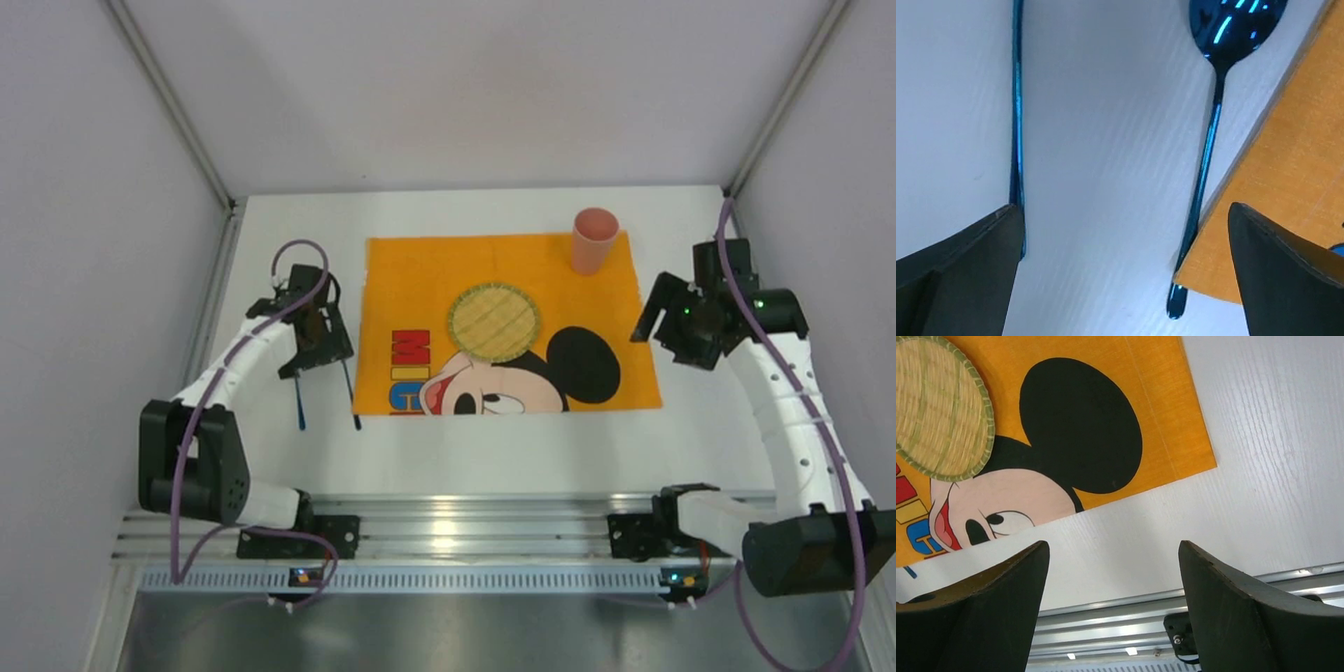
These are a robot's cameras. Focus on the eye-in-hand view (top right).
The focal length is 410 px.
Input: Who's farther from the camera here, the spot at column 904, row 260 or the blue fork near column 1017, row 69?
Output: blue fork near column 1017, row 69
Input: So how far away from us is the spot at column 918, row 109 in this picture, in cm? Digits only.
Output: 20.7
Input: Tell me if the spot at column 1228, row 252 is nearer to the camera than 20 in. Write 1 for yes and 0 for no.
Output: 1
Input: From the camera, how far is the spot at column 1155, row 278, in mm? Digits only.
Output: 242
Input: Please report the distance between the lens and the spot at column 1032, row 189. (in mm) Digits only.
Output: 222
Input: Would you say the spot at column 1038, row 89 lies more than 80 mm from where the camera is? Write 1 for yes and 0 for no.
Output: 1
